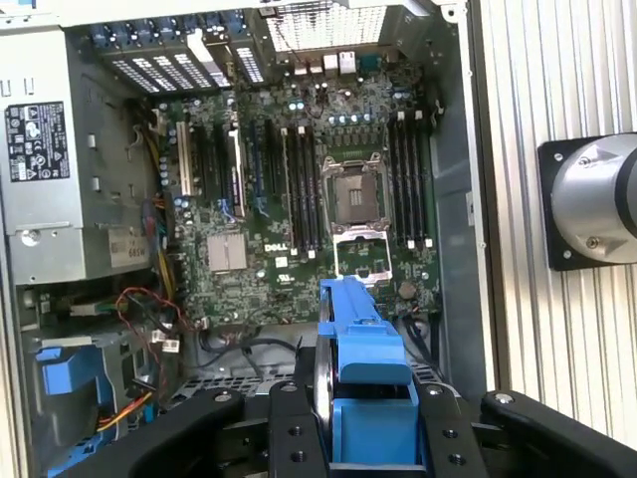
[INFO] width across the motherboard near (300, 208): 30.9 centimetres
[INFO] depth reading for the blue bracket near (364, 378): 10.4 centimetres
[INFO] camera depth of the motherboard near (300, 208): 46.9 centimetres
